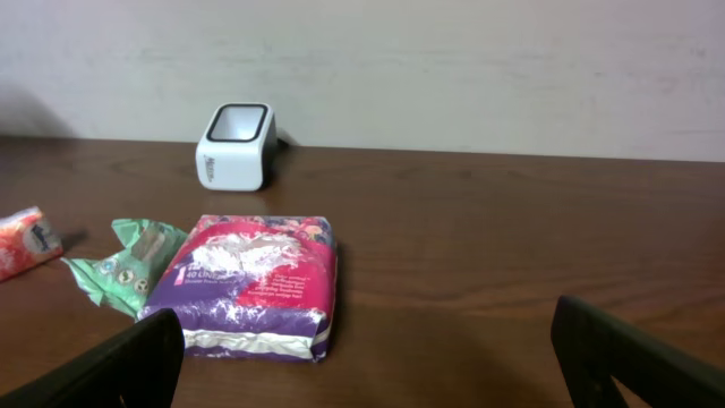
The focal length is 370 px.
the white box-shaped scanner at (x=238, y=143) distance along gripper axis = 39cm
the orange-and-white packet at (x=31, y=245) observed depth = 35cm
the green wipes pack at (x=117, y=279) sideways distance from gripper = left: 19cm
the green wipes pack at (x=117, y=279) camera depth = 29cm
